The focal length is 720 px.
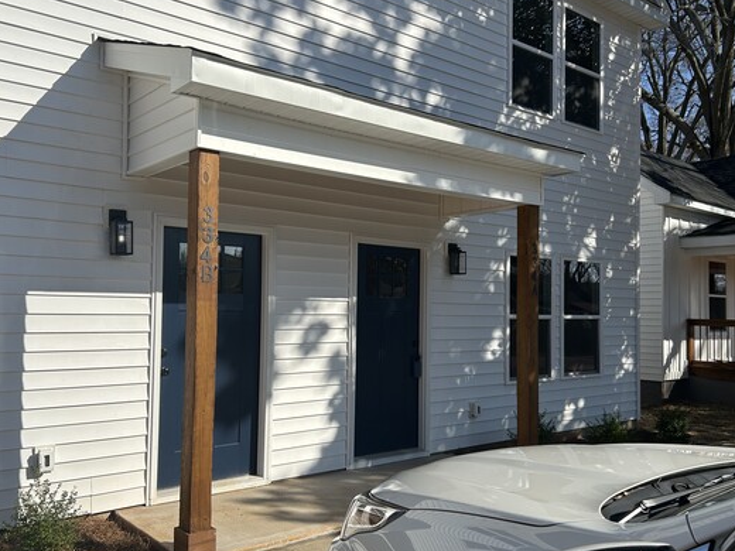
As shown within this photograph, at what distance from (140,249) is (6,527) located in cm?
220

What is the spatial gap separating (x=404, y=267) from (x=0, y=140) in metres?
4.06

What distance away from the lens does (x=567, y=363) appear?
9550mm

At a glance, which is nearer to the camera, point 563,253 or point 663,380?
point 563,253

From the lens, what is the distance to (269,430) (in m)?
6.39

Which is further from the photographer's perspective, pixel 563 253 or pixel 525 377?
pixel 563 253

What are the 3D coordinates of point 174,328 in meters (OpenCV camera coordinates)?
(-1.59, 0.44, 5.91)

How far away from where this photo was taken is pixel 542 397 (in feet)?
29.7

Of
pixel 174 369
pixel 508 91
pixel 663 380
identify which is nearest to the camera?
pixel 174 369

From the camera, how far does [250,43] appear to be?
6.50m

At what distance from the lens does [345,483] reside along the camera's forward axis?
648 centimetres

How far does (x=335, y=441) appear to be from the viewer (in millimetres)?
6918

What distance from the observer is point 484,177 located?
657 cm

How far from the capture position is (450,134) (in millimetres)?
5888

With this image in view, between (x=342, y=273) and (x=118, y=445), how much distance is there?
2643 mm

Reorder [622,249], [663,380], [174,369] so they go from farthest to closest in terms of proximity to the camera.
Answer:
1. [663,380]
2. [622,249]
3. [174,369]

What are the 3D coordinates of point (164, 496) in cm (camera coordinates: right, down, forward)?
(-163, 178, 575)

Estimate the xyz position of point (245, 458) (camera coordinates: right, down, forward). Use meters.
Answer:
(-1.08, 1.62, 6.33)

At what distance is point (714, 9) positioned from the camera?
24843 millimetres

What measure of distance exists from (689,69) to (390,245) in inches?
1026

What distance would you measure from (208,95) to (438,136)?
200cm

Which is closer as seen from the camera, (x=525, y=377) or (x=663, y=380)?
(x=525, y=377)

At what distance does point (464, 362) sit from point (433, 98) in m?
3.01
